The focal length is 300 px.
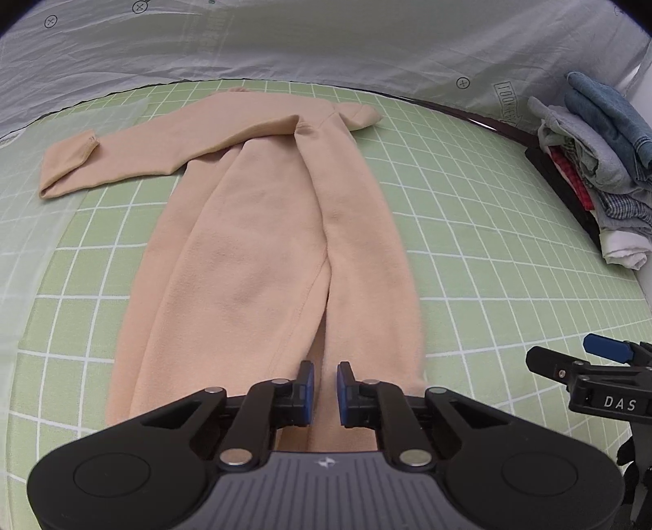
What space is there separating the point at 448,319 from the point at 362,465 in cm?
18.9

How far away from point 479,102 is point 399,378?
57.6 centimetres

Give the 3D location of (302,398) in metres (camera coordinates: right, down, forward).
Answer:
(-0.008, 0.035, 0.100)

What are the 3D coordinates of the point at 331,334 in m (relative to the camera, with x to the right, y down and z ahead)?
(0.003, 0.021, 0.172)

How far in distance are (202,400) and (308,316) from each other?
0.336 feet

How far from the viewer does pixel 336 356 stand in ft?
0.529

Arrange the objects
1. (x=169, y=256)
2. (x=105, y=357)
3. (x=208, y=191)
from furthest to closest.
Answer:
(x=208, y=191), (x=169, y=256), (x=105, y=357)

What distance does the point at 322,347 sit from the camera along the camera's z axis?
0.179 metres

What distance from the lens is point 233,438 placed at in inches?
2.62

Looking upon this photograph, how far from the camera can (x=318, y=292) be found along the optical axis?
194 millimetres

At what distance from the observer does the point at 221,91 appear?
36.3cm

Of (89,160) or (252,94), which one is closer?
(89,160)

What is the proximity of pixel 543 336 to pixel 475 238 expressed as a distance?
0.123m

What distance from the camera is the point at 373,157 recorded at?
1.062 ft

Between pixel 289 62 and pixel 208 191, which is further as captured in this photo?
pixel 289 62

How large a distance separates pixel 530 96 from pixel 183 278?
64.3 centimetres

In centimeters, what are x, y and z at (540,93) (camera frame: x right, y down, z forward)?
(42.8, -40.5, 38.7)

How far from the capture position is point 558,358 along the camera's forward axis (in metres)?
0.150

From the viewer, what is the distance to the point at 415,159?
0.345 metres

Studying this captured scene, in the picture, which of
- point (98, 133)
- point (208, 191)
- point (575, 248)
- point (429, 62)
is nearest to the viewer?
point (208, 191)

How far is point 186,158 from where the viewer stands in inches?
9.44

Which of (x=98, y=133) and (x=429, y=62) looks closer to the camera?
(x=98, y=133)

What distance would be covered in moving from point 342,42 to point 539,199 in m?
0.420
